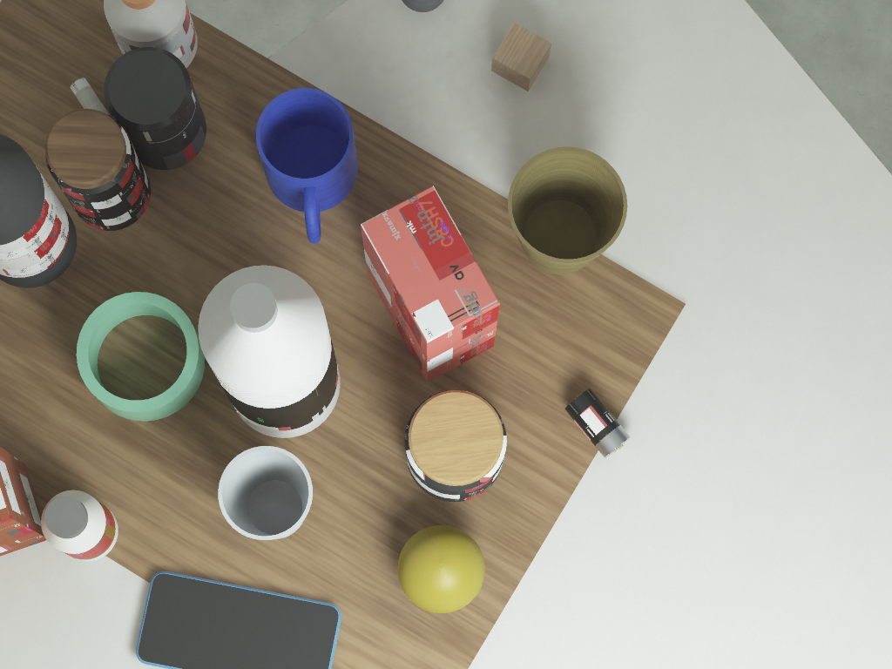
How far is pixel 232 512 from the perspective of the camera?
166.9 centimetres

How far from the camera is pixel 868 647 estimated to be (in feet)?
5.683

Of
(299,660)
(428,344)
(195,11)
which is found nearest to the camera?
(428,344)

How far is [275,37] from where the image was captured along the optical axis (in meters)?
2.669

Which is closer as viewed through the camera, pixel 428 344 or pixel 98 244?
pixel 428 344

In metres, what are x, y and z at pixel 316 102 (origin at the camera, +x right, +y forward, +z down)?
(-0.100, 1.734, -0.180)

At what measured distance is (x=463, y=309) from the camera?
1599mm

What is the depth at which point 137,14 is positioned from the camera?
1.695 meters

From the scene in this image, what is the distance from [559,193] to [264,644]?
0.422 m

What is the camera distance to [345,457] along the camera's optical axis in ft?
5.759

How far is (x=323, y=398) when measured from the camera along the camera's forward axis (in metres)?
1.676

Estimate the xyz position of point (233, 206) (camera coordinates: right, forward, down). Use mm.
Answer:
(-170, 1792, -103)

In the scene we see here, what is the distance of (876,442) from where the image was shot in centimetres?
176.1

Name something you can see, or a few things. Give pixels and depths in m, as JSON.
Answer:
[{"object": "battery", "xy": [598, 422], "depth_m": 1.735}]

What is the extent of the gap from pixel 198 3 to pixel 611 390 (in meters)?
1.097

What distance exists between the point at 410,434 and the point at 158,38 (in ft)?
1.187

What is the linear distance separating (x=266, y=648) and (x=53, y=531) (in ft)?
0.650
